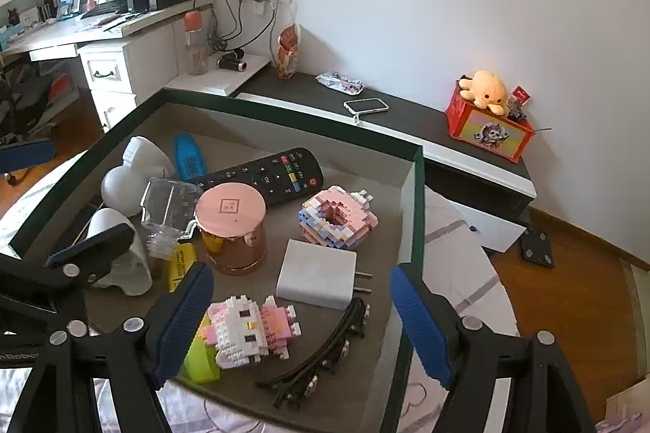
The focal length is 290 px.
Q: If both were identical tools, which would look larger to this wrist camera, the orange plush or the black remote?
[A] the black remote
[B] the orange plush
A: [A]
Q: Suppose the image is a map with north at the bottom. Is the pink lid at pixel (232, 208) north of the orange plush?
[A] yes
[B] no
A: [A]
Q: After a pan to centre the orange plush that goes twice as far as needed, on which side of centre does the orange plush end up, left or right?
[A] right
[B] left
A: [B]
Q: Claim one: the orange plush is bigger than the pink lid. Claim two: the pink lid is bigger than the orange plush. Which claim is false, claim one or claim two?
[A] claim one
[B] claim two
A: [B]
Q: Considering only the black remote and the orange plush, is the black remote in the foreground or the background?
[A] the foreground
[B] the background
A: [A]
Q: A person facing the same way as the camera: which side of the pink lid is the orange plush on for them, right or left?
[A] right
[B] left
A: [A]
